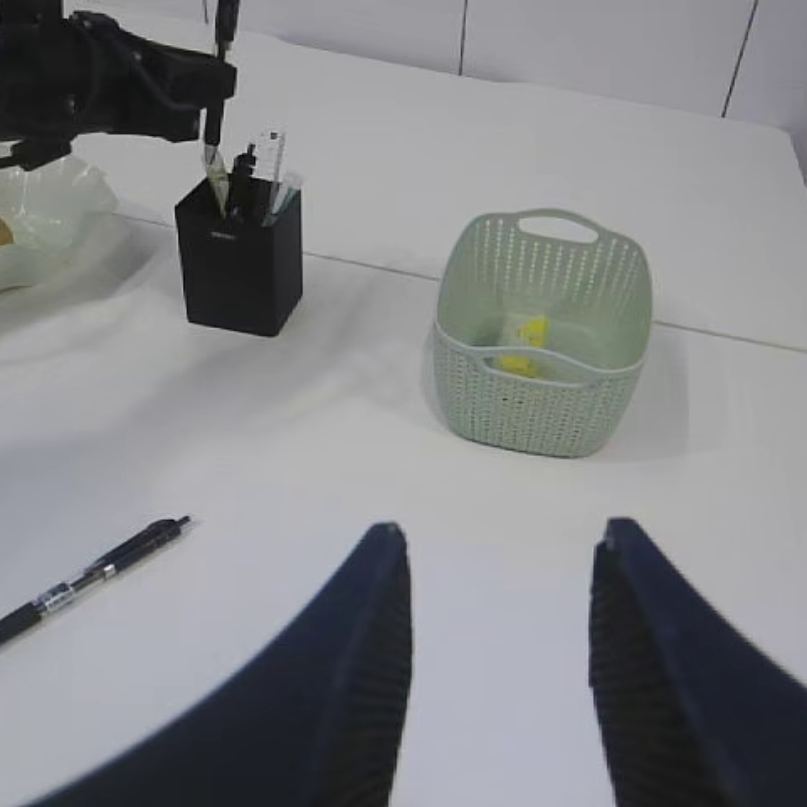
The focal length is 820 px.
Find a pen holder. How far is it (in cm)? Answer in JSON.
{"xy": [239, 264], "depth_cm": 63.5}
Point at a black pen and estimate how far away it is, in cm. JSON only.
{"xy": [163, 530], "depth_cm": 49.6}
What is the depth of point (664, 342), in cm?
73.9
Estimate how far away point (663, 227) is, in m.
0.913
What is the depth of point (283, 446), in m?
0.576
